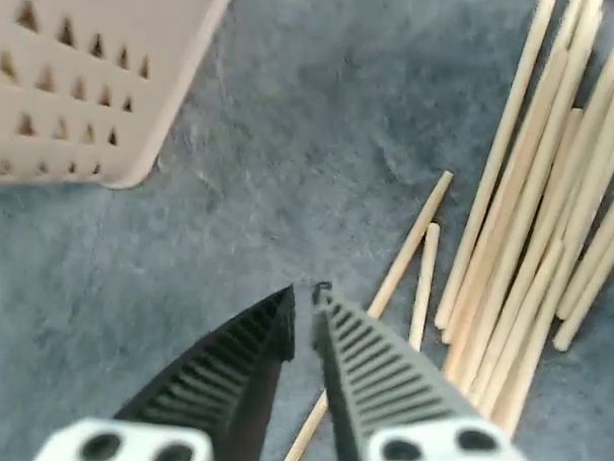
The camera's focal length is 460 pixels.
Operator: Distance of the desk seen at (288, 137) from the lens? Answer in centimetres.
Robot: Somewhere near 20.8 centimetres.
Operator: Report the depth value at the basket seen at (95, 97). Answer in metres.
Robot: I'd say 0.167 metres.
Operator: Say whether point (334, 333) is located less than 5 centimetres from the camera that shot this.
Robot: No
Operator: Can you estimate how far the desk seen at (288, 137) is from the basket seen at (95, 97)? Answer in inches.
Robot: About 3.2 inches apart.
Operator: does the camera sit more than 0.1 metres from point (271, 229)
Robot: Yes
